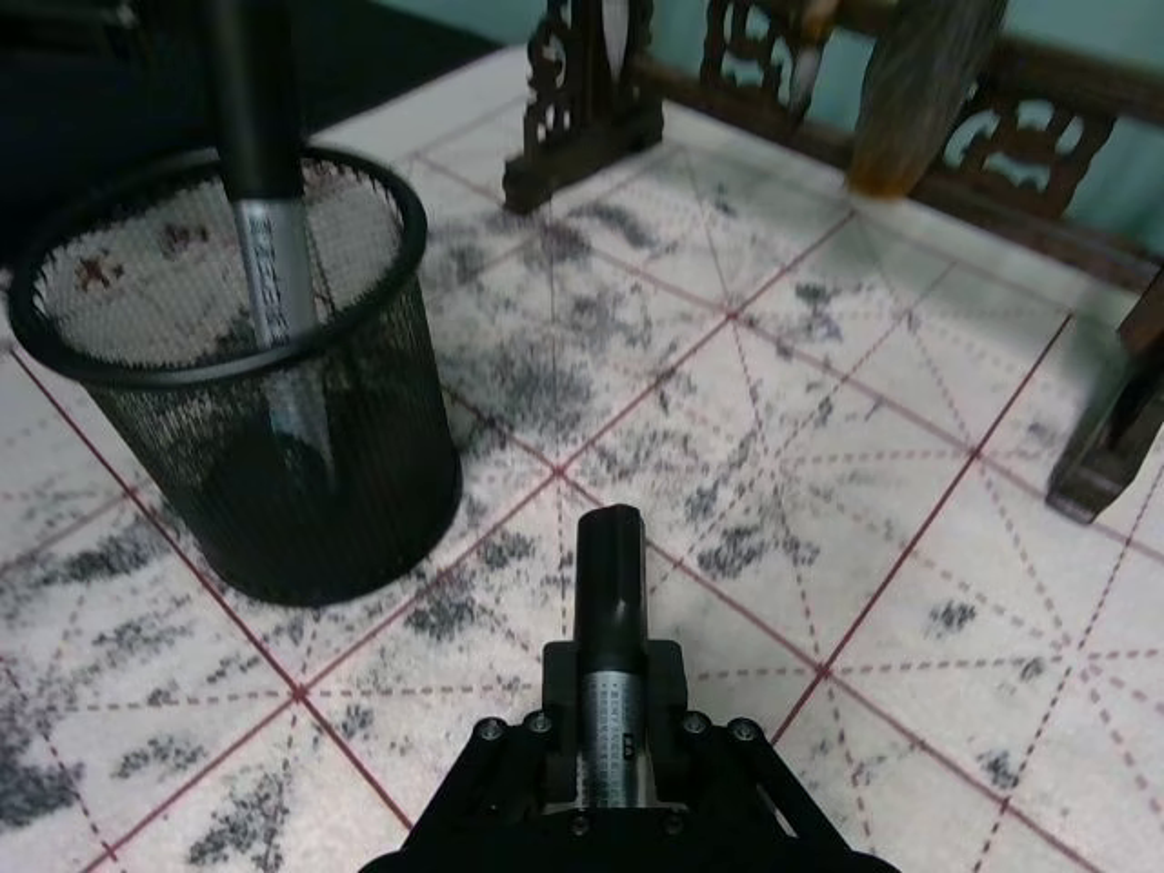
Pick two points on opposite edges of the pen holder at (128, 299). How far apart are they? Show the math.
Actual size ~ 12.2 cm
Edges: (202, 153), (264, 599)
Apparent size = sqrt((264 - 202)**2 + (599 - 153)**2) = 450 px
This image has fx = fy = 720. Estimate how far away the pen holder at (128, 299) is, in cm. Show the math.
Depth = focal length * actual size / apparent size = 720 * 12.2 / 450 = 19.5 cm
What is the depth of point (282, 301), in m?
0.183
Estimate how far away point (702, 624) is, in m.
0.204
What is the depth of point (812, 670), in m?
0.195
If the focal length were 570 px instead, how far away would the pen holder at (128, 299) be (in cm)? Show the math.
Depth = focal length * actual size / apparent size = 570 * 12.2 / 450 = 15.5 cm
